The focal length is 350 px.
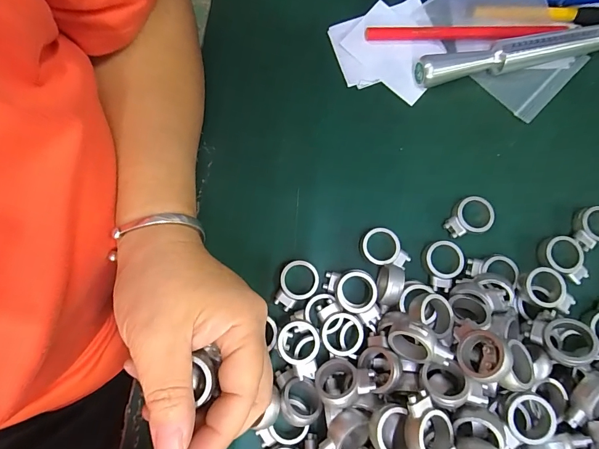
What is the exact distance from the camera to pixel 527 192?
0.256m

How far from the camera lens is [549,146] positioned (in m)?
0.264

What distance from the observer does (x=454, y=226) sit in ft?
0.798

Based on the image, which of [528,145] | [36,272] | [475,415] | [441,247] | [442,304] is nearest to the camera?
[36,272]

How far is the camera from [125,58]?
0.208 metres

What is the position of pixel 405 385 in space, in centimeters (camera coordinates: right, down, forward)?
(6.2, 9.4, 20.6)

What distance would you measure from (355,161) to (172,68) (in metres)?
0.139

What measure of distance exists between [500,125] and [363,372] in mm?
207

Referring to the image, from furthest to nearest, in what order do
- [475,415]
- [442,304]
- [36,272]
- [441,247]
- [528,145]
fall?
[528,145]
[441,247]
[442,304]
[475,415]
[36,272]

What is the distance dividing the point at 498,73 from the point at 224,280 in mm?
252

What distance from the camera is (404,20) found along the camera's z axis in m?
0.275

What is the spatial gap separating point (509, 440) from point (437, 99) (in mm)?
226

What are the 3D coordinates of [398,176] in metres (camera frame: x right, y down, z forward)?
(0.073, -0.036, 0.258)

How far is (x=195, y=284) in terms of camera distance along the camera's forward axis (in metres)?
0.168

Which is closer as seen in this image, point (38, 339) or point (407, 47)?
point (38, 339)

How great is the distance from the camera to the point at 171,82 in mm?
223

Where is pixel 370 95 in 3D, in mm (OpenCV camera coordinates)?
(54, -100, 271)

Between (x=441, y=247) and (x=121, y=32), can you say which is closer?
(x=121, y=32)

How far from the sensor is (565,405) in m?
0.202

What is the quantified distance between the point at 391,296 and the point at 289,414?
9.2cm

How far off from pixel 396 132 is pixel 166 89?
16.3 cm

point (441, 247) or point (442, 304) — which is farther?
point (441, 247)

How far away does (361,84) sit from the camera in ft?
0.886
